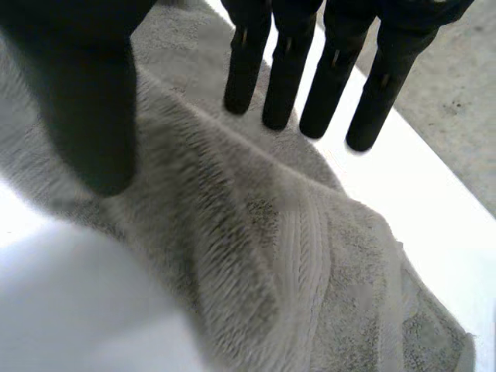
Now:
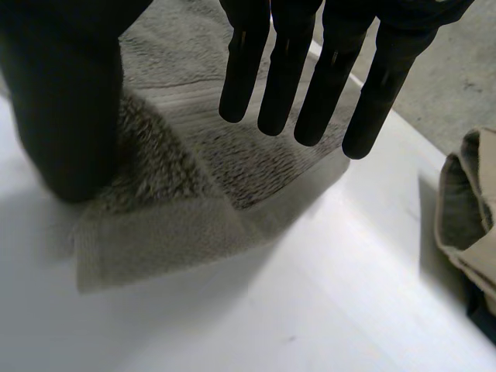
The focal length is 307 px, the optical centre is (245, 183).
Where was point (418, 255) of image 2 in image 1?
out of view
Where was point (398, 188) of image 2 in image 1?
[473, 342]
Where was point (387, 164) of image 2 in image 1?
[462, 303]
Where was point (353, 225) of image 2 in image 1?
out of view
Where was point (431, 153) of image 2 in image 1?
out of view
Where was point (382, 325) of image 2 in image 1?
out of view
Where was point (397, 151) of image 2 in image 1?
[475, 274]
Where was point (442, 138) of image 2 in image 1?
out of view
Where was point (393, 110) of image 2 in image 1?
[473, 195]
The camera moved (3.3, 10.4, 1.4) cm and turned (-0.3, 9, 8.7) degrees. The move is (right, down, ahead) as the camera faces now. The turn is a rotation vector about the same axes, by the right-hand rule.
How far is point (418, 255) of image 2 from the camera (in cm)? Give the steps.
Same point in image 1: out of view, so can't triangulate
Depth ≈ 21.3 cm
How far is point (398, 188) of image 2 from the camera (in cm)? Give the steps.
Same point in image 1: (473, 342)
Lens distortion: small
Without the rotation = (473, 342) rotated by (0.3, -9, -8.7) degrees = (424, 295)
Parallax in y = 295 - 188 = 107 px
Pixels from centre = 295 - 183 = 112 px
Depth = (focal length * move down - pixels from centre * move ahead) / parallax = (307 * 10.4 - 112 * 1.4) / 107 = (3192.8 - 156.8) / 107 = 3036 / 107 = 28.4 cm
